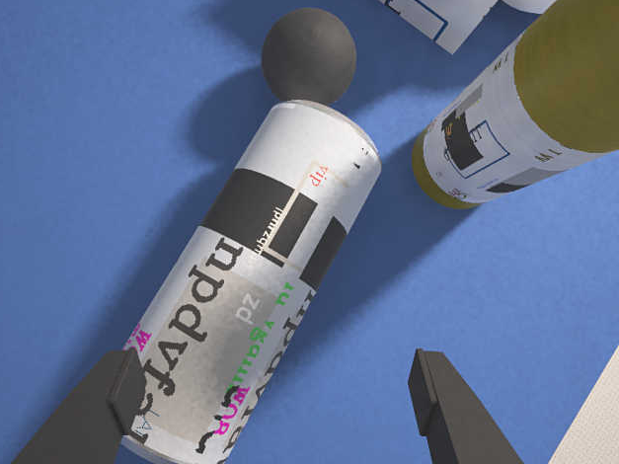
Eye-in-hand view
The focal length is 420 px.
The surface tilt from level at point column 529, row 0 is 74°.
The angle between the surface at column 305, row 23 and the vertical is 74°.
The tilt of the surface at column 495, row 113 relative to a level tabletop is 90°.
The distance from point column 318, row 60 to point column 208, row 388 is 5.1 inches.
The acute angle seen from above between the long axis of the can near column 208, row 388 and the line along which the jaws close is 61°.
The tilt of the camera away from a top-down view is 11°.
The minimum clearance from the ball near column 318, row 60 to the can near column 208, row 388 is 0.3 inches.
